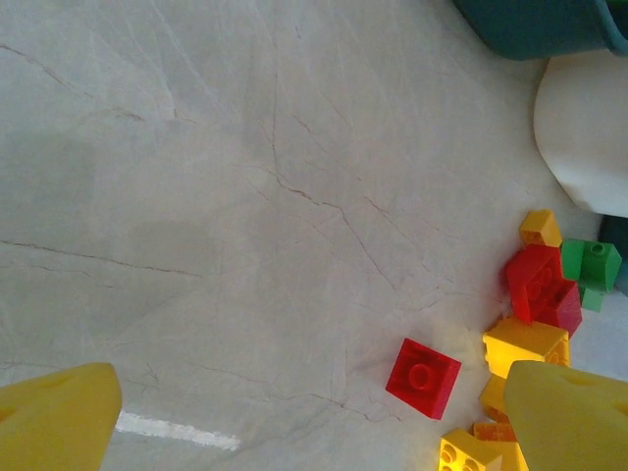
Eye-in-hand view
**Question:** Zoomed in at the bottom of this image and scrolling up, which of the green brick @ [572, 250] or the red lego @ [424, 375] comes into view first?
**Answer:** the red lego

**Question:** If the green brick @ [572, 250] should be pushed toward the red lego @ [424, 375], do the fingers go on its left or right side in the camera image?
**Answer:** right

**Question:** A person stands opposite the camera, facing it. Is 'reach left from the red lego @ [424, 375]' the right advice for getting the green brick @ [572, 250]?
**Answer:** yes

